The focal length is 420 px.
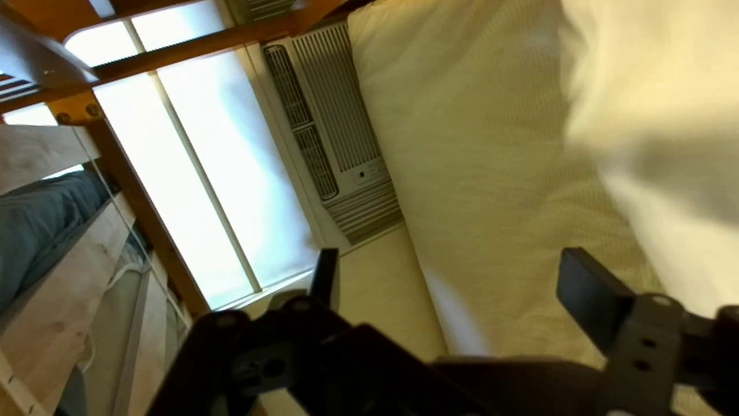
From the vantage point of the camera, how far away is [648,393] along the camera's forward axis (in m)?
0.075

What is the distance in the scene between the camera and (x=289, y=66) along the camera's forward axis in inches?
47.37

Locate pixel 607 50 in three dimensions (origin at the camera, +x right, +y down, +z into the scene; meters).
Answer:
(0.264, -0.180, 0.477)

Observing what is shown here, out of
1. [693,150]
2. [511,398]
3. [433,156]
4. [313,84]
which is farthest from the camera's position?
[313,84]

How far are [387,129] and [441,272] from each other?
0.422 m

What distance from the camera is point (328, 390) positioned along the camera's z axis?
9.9 cm

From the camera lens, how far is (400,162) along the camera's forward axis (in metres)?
1.100

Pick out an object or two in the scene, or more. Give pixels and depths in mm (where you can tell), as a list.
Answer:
- pillow (686, 145): 457 mm
- window air conditioner (328, 116)

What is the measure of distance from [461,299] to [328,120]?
635 mm

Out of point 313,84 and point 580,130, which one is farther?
point 313,84

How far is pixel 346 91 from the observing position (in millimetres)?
1226

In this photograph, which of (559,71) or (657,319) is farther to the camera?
(559,71)

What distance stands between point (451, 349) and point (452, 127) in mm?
858

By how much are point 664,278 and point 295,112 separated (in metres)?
0.997

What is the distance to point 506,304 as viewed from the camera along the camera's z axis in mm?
937

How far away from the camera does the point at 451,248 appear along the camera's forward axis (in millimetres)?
1052

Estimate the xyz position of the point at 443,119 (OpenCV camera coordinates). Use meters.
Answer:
(0.141, -0.178, 0.832)

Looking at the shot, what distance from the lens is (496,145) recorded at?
72.2cm
